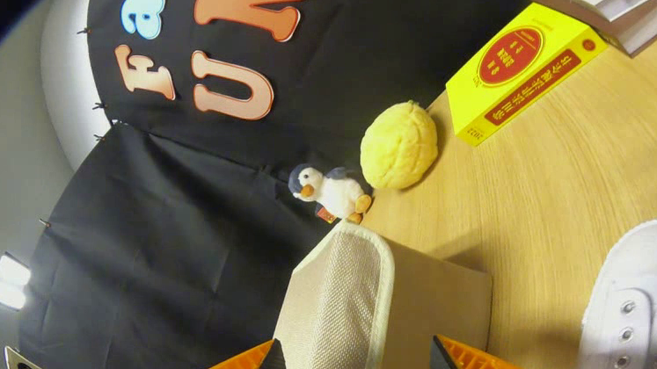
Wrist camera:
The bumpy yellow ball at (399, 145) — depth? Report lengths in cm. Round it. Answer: Depth: 44 cm.
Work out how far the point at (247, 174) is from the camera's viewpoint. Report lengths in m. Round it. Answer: It's about 1.18 m away.
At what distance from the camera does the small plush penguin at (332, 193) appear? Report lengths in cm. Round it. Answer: Roughly 68 cm.
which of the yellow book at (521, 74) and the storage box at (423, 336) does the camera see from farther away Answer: The yellow book is deeper.
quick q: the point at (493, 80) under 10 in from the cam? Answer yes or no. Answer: no
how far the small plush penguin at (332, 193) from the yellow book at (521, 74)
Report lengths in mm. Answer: Just about 500 mm.
